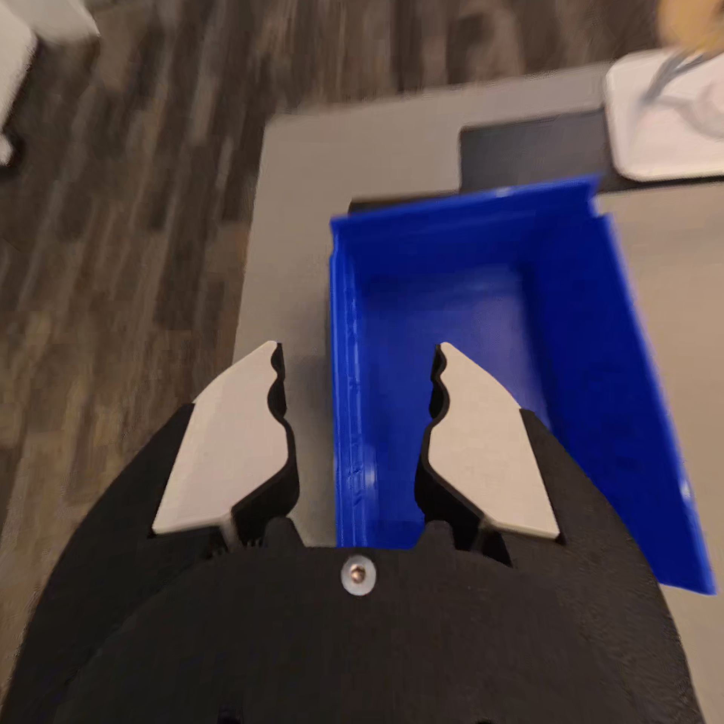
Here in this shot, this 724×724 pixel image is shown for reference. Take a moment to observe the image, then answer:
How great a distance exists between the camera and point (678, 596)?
246 millimetres

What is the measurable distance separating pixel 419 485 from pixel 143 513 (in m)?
0.06

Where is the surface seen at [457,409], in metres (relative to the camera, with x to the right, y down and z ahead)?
(0.028, 0.014, 0.090)

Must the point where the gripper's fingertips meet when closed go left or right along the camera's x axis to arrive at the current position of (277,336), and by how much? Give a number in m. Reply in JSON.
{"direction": "left", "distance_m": 0.100}

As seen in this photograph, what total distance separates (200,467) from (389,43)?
6.724 ft

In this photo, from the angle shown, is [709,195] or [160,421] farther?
[160,421]

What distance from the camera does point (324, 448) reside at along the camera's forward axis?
323mm

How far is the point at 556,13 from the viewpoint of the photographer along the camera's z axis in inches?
50.64

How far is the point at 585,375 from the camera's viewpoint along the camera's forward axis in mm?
256

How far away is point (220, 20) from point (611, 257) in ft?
8.52

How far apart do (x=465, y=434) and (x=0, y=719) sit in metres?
0.09

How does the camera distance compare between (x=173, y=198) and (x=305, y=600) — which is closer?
(x=305, y=600)

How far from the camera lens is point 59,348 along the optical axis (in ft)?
4.48

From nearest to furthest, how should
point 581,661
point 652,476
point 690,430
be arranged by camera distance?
point 581,661 → point 652,476 → point 690,430

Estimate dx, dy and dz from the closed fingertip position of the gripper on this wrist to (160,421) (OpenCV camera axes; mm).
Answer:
(-784, 239, 1039)

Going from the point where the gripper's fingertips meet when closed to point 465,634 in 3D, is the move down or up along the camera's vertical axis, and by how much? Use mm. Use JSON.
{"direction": "down", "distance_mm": 47}

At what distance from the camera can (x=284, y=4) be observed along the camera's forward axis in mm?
1651

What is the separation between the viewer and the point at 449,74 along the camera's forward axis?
51.95 inches

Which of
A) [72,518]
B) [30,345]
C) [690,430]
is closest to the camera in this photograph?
[690,430]

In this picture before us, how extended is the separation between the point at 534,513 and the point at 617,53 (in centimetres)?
192.3

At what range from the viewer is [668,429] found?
18.8cm

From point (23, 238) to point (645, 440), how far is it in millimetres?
2500

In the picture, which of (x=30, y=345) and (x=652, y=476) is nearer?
(x=652, y=476)

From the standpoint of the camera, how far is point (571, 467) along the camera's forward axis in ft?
0.24

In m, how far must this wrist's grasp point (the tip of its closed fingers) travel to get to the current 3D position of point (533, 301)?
0.26

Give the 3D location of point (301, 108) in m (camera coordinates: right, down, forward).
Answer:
(-0.284, -1.198, 1.437)

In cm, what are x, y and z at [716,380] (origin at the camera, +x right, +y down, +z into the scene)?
(31.9, 1.6, 27.3)
